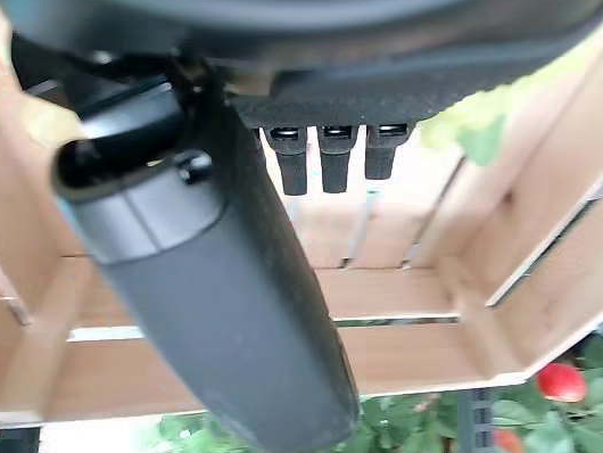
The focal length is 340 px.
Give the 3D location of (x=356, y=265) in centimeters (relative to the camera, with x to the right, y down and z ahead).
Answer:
(6.2, 4.5, 38.8)

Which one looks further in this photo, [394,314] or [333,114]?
[394,314]

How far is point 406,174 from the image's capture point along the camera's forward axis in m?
0.31

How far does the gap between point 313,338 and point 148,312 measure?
38 millimetres

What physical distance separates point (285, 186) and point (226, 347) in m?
0.12

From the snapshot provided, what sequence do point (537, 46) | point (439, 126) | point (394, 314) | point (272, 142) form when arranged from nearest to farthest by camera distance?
point (537, 46) → point (272, 142) → point (439, 126) → point (394, 314)

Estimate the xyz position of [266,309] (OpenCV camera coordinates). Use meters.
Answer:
(-0.007, 0.016, 0.065)

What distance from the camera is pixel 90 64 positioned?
0.05 metres

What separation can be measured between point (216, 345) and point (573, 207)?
31.8cm

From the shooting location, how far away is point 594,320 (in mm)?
278

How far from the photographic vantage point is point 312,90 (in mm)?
62

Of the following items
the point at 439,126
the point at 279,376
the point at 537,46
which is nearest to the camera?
the point at 537,46

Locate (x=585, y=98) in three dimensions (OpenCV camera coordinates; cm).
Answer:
(21.0, -9.5, 25.9)

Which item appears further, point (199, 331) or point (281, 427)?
point (281, 427)

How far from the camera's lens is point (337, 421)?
0.318ft

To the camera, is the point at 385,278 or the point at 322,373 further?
the point at 385,278

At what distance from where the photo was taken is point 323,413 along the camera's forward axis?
0.09 m

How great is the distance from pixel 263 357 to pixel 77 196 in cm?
4.6

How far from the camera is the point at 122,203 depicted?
4.9cm

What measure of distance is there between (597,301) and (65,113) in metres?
0.40

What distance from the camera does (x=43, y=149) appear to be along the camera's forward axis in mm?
236

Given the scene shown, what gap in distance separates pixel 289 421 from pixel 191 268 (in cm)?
5.9

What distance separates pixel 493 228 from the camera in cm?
35.9
